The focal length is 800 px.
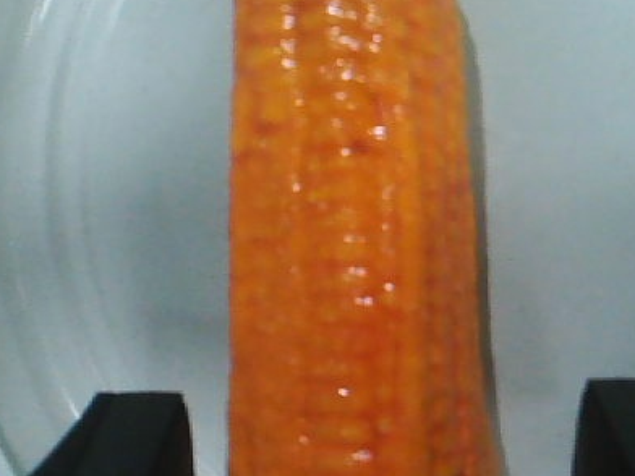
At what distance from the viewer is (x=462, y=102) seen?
0.123 meters

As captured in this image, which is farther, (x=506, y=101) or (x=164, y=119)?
(x=164, y=119)

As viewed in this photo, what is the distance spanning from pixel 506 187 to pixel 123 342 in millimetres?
83

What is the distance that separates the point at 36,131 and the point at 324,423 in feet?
0.304

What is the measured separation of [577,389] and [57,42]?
0.399ft

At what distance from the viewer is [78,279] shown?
0.168 meters

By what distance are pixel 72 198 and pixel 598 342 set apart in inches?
4.26

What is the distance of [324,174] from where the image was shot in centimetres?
11.5

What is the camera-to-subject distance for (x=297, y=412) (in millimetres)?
117

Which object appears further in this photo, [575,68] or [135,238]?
[135,238]

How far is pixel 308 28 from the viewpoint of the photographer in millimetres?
116

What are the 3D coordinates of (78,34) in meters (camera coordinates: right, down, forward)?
(-0.048, -0.041, 0.165)

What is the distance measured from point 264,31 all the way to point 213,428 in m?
0.083

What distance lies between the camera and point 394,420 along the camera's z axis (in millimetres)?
113

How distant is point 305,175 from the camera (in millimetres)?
117

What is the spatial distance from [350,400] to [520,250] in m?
0.049

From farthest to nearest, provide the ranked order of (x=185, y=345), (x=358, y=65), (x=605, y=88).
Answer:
(x=185, y=345)
(x=605, y=88)
(x=358, y=65)

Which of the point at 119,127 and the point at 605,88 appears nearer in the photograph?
the point at 605,88

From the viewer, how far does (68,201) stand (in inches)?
6.66

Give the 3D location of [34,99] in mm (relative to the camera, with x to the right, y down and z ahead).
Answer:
(-57, -28, 167)

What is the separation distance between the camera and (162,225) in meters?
0.166

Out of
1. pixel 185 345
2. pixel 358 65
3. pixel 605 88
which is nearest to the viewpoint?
pixel 358 65

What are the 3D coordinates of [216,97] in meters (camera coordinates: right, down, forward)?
(-0.020, -0.028, 0.162)
